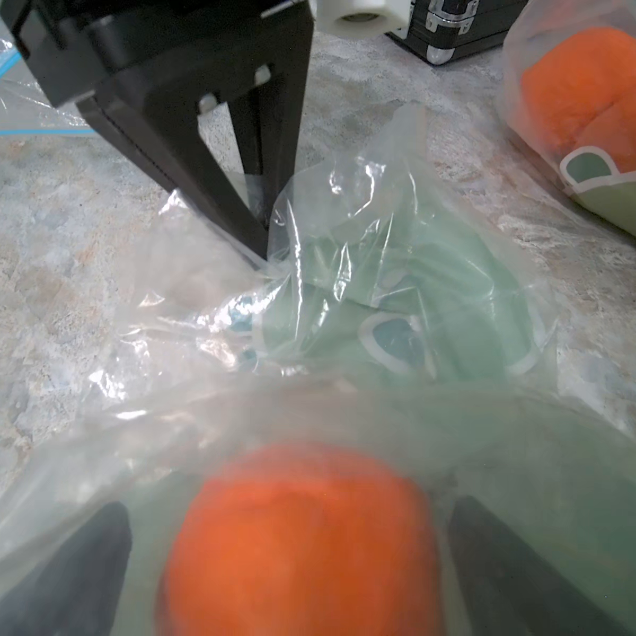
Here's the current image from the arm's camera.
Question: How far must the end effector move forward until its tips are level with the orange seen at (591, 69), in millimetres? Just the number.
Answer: 194

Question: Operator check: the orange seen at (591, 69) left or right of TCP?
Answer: right

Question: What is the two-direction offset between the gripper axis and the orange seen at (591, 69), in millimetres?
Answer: right by 185, then up by 115

